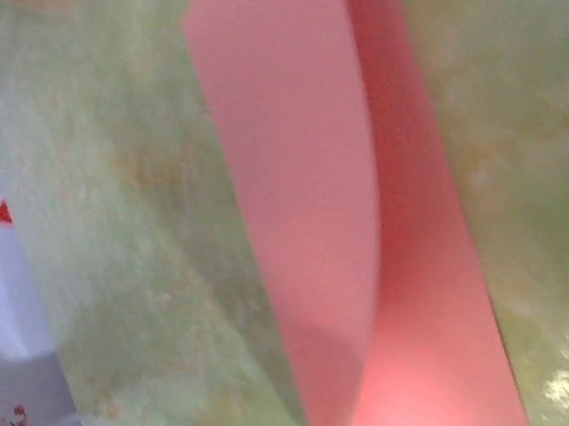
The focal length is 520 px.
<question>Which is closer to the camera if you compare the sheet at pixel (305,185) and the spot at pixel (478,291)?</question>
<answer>the spot at pixel (478,291)</answer>
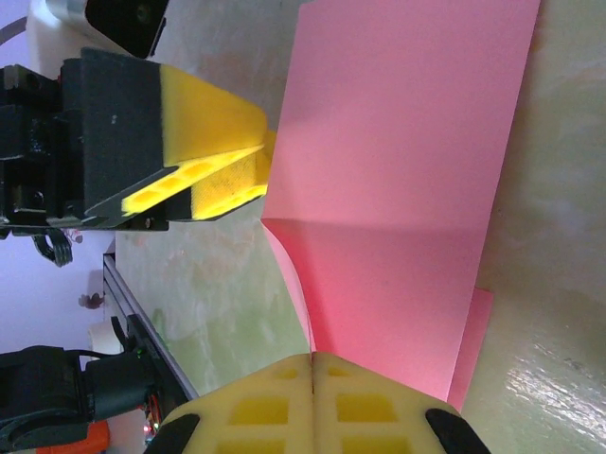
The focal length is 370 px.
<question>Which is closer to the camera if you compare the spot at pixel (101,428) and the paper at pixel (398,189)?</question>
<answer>the paper at pixel (398,189)</answer>
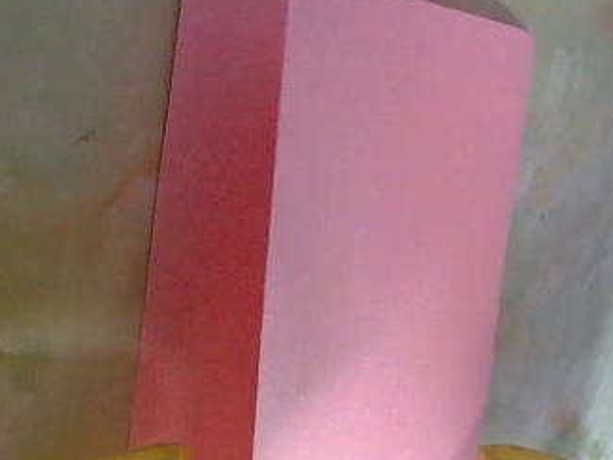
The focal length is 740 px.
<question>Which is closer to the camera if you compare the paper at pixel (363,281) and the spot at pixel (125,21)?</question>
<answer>the spot at pixel (125,21)</answer>
